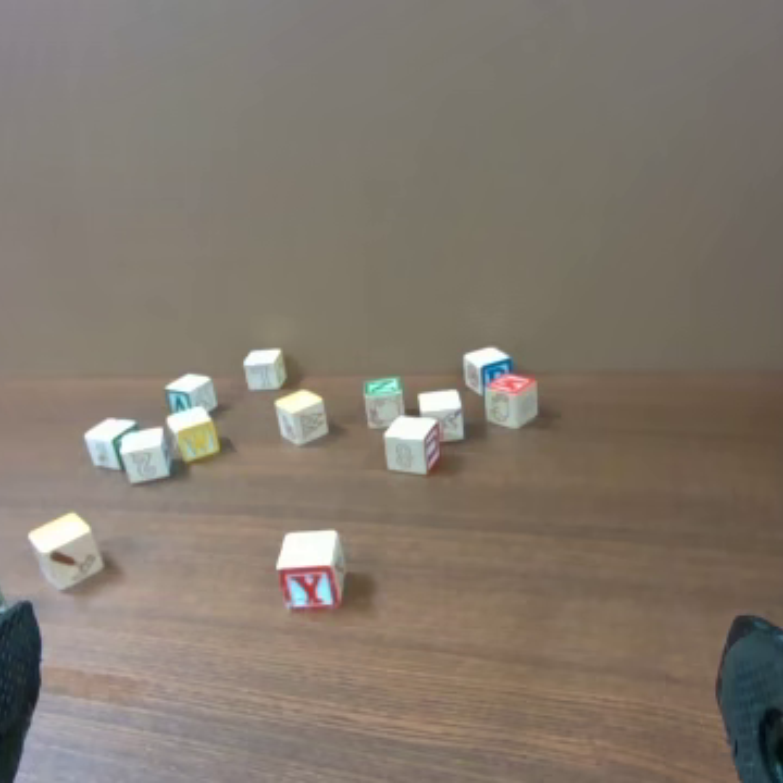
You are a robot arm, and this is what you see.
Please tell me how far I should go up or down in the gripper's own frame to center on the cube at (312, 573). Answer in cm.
Down: 17.4 centimetres.
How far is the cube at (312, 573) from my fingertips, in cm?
Roughly 29.0 centimetres.
